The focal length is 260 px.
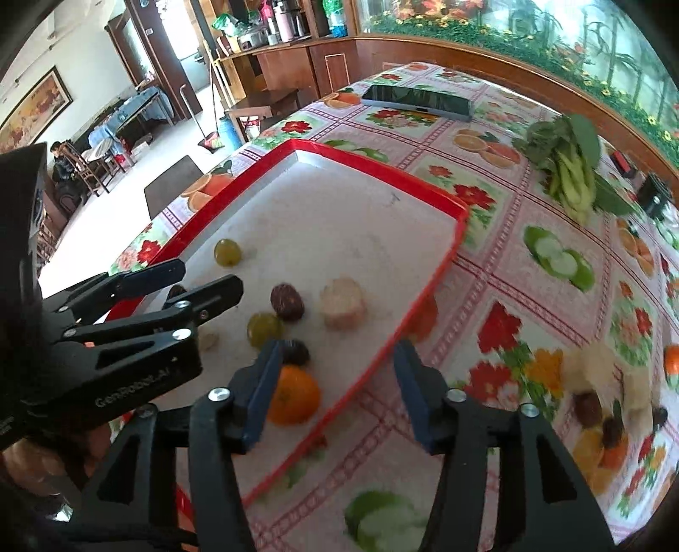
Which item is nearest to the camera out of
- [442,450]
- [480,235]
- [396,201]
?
[442,450]

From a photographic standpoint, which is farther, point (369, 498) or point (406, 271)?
point (406, 271)

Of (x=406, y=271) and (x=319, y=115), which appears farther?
(x=319, y=115)

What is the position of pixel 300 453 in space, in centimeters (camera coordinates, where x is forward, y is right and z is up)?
(11.5, -1.9, -9.2)

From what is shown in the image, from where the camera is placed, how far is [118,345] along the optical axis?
0.233ft

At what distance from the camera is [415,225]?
20.3cm

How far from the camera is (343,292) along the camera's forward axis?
0.161 metres

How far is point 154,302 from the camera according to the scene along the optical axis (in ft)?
0.678

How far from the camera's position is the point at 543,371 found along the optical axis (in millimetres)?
132

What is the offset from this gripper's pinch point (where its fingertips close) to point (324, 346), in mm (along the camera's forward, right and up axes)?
(38, -9, -7)

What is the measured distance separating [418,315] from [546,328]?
0.104 meters

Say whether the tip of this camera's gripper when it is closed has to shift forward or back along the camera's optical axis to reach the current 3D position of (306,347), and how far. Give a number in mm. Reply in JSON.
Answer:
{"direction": "forward", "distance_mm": 31}

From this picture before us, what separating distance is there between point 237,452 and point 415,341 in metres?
0.130

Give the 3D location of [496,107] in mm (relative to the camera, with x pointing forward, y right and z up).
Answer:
(295, 260, 280)

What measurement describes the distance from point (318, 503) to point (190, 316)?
0.135 metres

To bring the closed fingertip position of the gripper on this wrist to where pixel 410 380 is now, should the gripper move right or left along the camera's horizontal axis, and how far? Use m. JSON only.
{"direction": "right", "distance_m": 0.026}

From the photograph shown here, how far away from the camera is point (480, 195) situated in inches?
8.37

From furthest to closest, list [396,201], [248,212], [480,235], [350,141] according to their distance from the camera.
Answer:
[350,141], [248,212], [396,201], [480,235]

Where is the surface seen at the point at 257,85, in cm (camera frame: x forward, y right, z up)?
(154.9, -61.1, 151.0)

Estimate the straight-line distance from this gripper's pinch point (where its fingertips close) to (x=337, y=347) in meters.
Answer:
0.037

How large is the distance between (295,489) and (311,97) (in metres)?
1.556

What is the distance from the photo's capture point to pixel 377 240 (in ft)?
0.660

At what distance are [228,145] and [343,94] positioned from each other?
57.57 inches

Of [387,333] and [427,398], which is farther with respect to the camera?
[387,333]

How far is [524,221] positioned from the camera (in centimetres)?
19.1

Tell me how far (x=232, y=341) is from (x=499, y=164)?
31.7 centimetres

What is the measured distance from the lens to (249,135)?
4.472 ft
